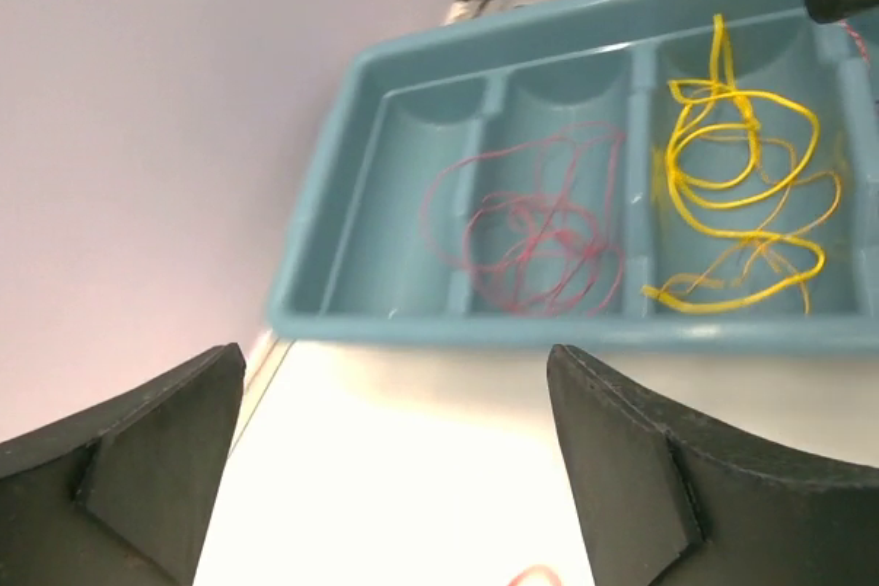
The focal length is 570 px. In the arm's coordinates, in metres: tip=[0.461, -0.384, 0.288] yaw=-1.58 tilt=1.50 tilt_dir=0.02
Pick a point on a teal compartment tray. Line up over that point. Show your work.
Teal compartment tray: pixel (443, 95)
Where the gripper would land: (583, 539)
Offset right in the image ~ -0.054 m
Offset up in the image ~ 0.384 m
Image right, in the arm's axes = (cos(yaw), sin(yaw)) = (cos(-1.58), sin(-1.58)) = (-0.009, -1.000)
Image up, in the arm's axes = (-sin(yaw), cos(yaw)) = (1.000, -0.009)
Move = offset right * image right + offset up * image up = -0.054 * (-0.009, -1.000) + 0.384 * (1.000, -0.009) = (0.384, 0.051) m
New position = tip + move = (0.461, -0.384) + (0.384, 0.051) = (0.845, -0.333) m
Distance to move = sqrt(0.384**2 + 0.051**2) = 0.387 m
Lined up already (within 0.02 m)? 0.387 >= 0.02, so no
